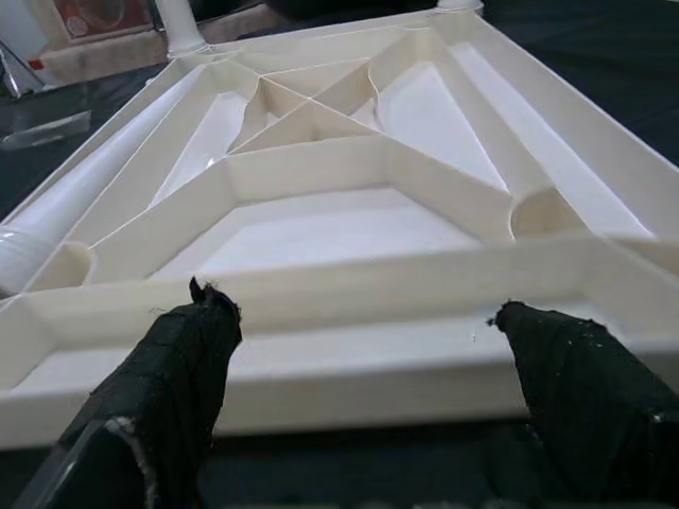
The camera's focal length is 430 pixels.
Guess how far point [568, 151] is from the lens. about 19.7cm
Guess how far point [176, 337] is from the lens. about 7.6cm
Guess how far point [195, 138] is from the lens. about 31.8cm
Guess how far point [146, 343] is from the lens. about 7.5cm
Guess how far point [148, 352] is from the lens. about 7.2cm
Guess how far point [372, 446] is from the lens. about 13.8cm
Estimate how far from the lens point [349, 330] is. about 14.4cm
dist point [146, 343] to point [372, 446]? about 8.9cm
